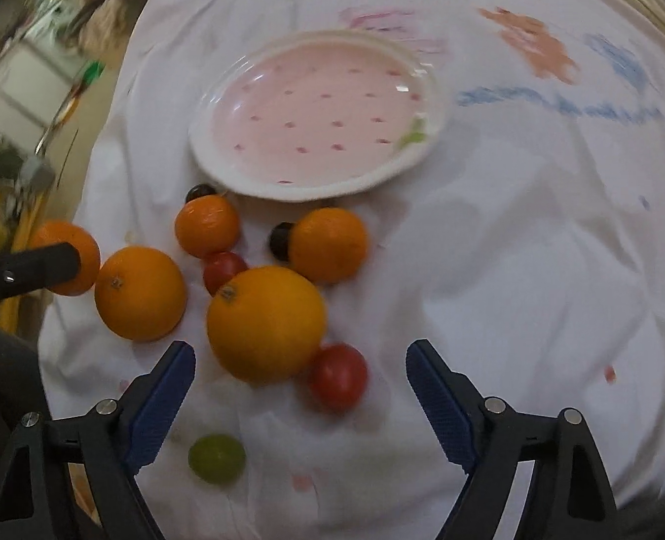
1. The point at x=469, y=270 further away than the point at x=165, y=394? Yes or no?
yes
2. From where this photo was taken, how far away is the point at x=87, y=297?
18.3 centimetres
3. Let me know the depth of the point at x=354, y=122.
21.5 centimetres
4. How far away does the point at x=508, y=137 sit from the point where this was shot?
17.4 centimetres
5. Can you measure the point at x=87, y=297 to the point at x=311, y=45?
29.9 centimetres
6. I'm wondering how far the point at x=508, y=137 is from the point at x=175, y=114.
28.3 centimetres
